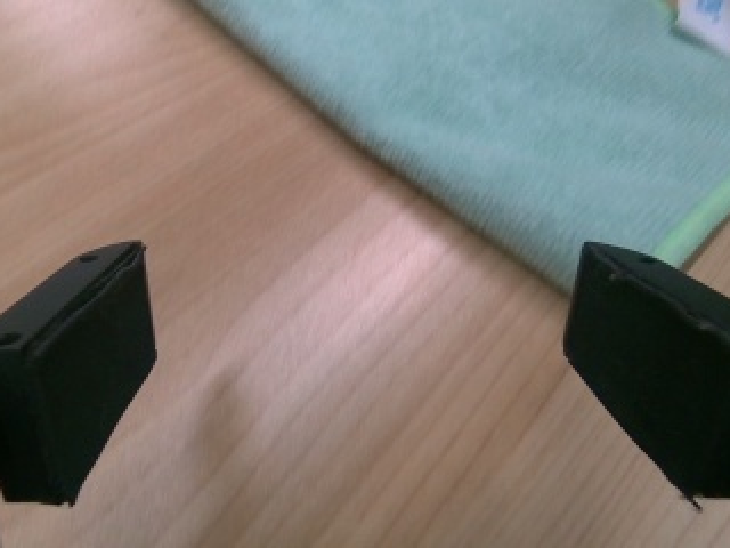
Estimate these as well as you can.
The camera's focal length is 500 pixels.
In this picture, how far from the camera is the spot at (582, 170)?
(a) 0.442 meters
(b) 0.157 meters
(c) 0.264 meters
(b) 0.157 meters

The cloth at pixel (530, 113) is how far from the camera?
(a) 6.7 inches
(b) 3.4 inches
(a) 6.7 inches

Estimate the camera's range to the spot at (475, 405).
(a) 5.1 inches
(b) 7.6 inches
(a) 5.1 inches

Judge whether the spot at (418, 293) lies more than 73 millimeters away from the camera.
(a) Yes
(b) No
(a) Yes

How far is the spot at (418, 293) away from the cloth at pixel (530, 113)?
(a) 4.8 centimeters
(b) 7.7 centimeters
(b) 7.7 centimeters

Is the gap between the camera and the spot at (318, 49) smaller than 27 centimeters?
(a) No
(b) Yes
(b) Yes

